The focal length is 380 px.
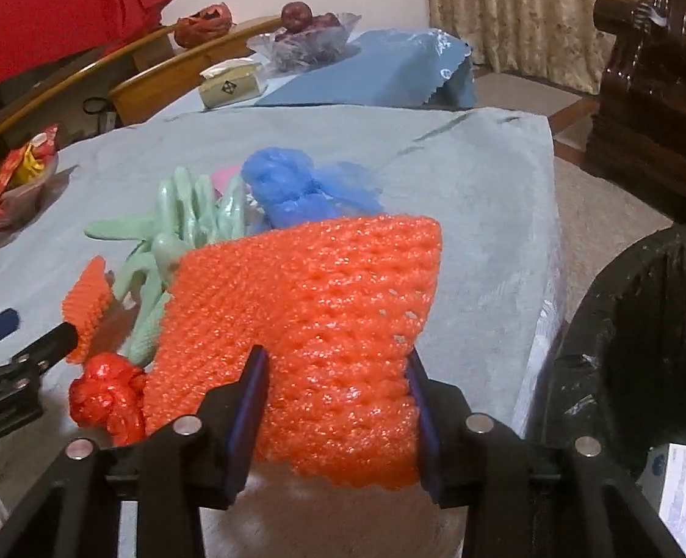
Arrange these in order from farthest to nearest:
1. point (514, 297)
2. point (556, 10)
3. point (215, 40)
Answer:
point (556, 10) → point (215, 40) → point (514, 297)

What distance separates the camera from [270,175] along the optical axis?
22.3 centimetres

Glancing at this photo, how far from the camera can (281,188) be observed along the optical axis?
22.1 centimetres

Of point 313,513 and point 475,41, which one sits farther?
point 475,41

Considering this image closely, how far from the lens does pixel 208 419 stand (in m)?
0.081

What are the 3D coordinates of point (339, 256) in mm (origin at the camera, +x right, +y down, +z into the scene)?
(-1, -7, 128)

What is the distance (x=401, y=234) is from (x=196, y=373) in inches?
3.51

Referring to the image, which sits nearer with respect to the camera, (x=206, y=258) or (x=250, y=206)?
(x=206, y=258)

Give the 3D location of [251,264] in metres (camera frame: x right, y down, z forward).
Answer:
(-0.036, -0.005, 0.146)

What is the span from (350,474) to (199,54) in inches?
57.88

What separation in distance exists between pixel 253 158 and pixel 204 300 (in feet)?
0.402

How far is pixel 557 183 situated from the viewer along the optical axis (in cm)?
105.1

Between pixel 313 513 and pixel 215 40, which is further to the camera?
pixel 215 40

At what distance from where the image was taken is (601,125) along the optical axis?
3.011 feet

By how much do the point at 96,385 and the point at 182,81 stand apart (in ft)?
4.338

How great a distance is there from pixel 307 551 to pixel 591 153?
133.5 centimetres

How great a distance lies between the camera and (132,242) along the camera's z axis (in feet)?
1.168

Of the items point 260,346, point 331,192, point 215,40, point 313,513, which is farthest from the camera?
point 215,40

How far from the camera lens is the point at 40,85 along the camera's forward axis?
0.925 m

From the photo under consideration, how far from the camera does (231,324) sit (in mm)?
133

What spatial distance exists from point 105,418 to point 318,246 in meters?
0.168

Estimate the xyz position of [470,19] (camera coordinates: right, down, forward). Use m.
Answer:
(0.805, -1.579, 1.816)

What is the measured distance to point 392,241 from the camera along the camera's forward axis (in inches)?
5.04
